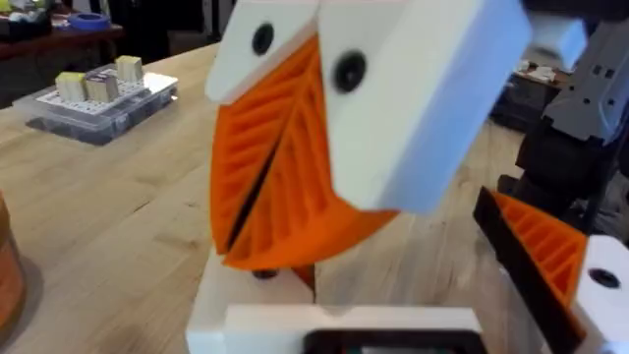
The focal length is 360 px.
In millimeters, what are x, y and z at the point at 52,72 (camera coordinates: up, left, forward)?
(729, 1743, 2406)

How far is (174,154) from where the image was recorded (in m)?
0.48

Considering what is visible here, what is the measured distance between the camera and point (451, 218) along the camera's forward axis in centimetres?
45.5

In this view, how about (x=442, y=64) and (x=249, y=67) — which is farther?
(x=249, y=67)

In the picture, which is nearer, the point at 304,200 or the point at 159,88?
the point at 304,200

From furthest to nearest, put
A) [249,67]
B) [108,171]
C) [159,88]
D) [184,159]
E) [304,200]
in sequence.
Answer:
[159,88]
[184,159]
[108,171]
[249,67]
[304,200]

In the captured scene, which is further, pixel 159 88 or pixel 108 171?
pixel 159 88

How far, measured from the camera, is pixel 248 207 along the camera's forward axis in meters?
0.13

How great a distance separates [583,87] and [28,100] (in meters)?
0.67

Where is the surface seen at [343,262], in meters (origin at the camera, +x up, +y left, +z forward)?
(-0.084, -0.033, 0.370)

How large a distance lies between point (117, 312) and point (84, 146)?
277 millimetres

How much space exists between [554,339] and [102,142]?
21.06 inches

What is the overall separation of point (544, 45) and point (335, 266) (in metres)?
0.30

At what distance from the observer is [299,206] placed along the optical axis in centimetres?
11.1

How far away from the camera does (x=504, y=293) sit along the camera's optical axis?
1.196 feet

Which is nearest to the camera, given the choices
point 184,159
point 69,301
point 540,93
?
point 69,301

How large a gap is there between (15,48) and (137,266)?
1.05 m

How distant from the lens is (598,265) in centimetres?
9.6

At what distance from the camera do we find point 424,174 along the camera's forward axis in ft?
0.30

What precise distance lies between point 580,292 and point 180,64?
2.663ft

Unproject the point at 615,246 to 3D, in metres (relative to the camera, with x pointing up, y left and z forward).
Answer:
(-0.019, -0.087, 0.102)

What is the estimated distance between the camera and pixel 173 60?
0.79 meters

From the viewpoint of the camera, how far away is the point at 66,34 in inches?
43.25
